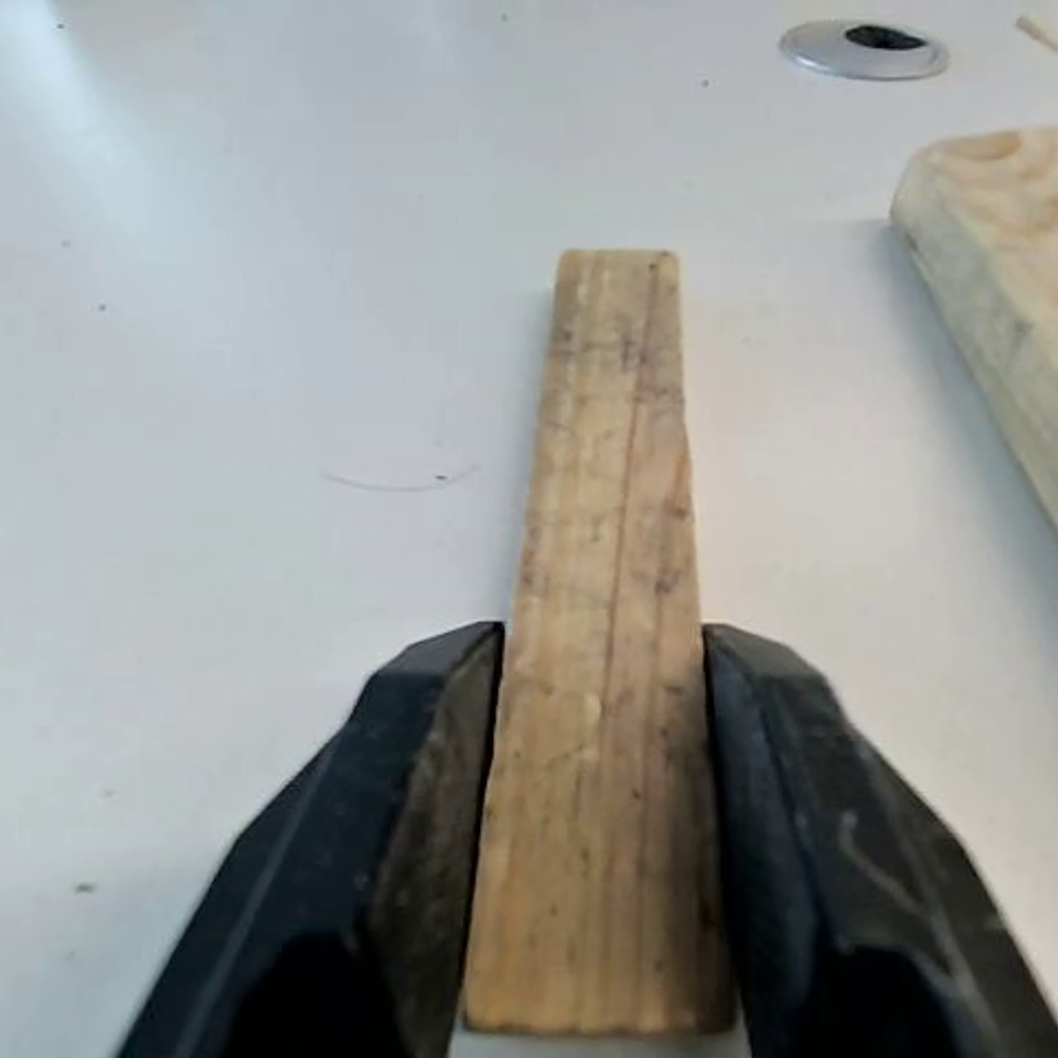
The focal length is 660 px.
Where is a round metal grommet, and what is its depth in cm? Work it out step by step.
Pixel: (865, 49)
Endpoints: (780, 45), (945, 57)
Apparent span = √((945 - 780)² + (57 - 45)²) = 165 px
Actual span ≈ 5.9 cm
Distance from the camera = focal length × actual span / apparent span = 660 × 5.9 / 165 = 23.6 cm
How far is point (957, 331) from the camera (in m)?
0.147
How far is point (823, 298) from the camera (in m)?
0.162
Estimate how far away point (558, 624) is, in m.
0.097
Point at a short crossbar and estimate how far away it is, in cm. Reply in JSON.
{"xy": [609, 505], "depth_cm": 10.9}
